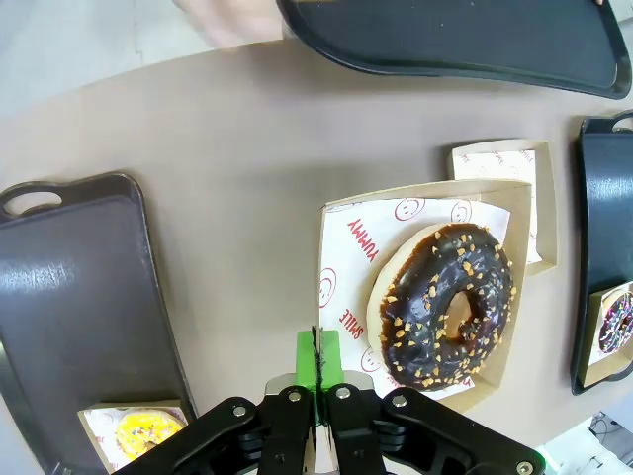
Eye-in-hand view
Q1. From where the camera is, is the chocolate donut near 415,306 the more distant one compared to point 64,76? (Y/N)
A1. N

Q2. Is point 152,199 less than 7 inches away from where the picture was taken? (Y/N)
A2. N

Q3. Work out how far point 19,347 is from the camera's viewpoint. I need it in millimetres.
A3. I'd say 315 millimetres.

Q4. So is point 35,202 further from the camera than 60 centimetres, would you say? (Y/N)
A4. N

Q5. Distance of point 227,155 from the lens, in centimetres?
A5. About 31.8 centimetres.

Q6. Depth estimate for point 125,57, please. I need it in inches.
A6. Depth: 11.5 inches.

